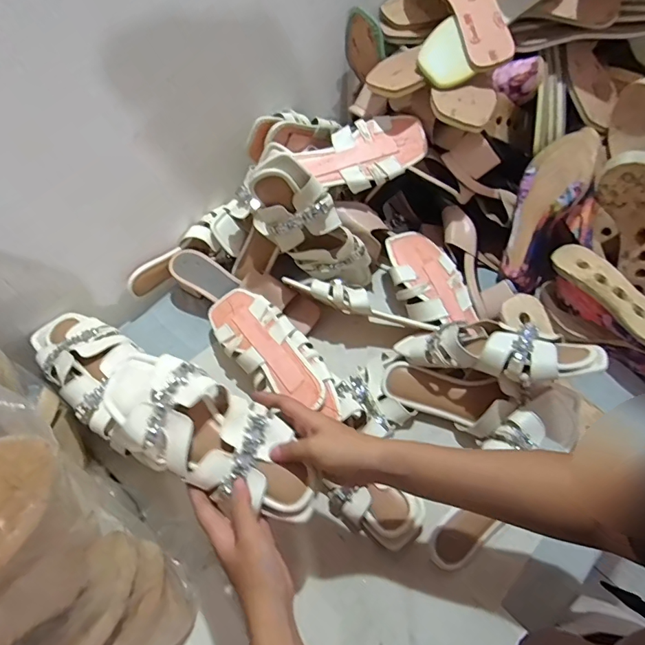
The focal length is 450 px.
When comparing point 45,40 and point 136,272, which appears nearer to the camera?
point 45,40

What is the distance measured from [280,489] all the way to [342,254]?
1.088 ft

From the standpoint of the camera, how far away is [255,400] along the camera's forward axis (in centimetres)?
48.0

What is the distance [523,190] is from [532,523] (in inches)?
17.51

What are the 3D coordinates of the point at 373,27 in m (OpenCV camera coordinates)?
(0.072, -0.422, 0.648)

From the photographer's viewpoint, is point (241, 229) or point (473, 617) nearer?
point (473, 617)

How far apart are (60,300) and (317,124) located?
46.0cm

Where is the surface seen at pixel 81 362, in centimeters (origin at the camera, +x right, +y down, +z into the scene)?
(-30.6, 5.0, 57.5)

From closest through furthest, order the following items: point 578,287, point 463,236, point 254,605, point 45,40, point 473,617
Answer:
point 254,605
point 45,40
point 473,617
point 578,287
point 463,236

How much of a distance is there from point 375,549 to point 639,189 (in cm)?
56.8

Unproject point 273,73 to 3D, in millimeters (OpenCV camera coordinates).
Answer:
(-69, -349, 633)

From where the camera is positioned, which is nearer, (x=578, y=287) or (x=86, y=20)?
(x=86, y=20)

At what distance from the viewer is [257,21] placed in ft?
1.899

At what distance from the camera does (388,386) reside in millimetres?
610

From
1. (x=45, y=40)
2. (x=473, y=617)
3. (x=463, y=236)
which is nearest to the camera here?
(x=45, y=40)

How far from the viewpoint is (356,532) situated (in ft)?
1.793

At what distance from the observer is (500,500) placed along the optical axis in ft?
1.296

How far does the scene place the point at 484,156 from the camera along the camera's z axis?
0.622m

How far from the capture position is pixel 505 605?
19.18 inches

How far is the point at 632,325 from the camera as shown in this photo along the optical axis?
22.69 inches

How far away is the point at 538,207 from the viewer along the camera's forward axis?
2.060 feet

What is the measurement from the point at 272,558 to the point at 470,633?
0.838 ft

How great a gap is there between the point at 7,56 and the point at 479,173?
565 millimetres
